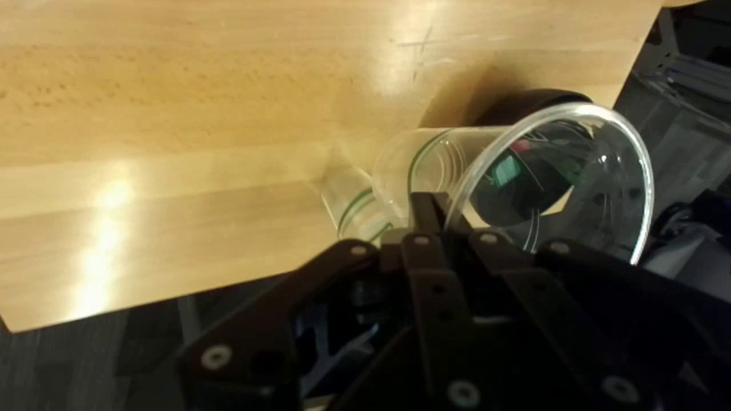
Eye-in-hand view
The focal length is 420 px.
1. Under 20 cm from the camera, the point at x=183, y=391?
yes
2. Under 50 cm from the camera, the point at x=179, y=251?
yes
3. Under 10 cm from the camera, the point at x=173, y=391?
yes
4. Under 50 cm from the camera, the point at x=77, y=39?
yes
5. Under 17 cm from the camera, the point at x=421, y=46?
no
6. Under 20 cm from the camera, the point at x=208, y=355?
yes
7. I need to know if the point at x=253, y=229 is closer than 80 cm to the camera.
yes
